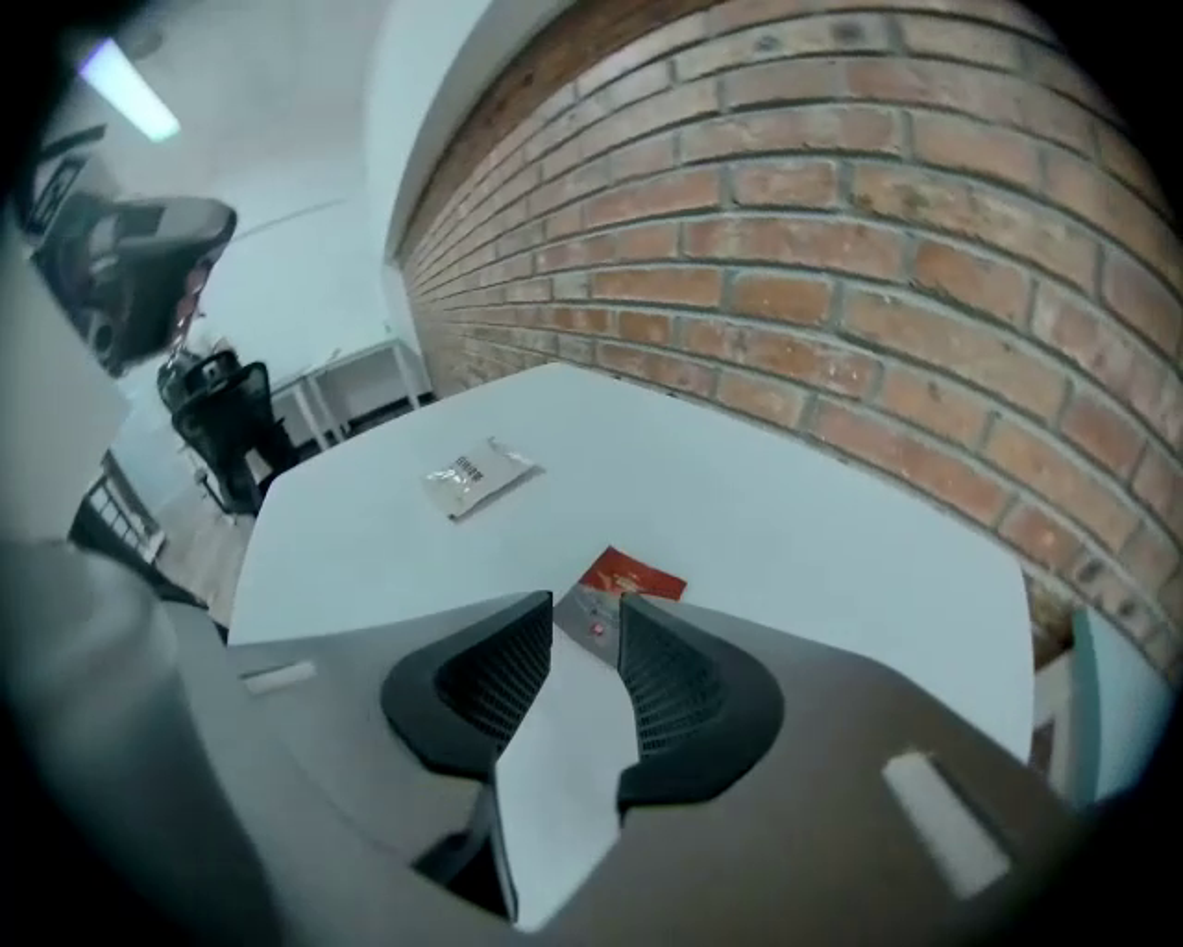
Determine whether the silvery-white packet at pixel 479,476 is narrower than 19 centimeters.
Yes.
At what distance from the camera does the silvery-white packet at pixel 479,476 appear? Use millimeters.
About 262 millimeters.
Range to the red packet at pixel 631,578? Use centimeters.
About 17.4 centimeters.
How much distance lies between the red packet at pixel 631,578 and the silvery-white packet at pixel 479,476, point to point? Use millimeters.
About 174 millimeters.
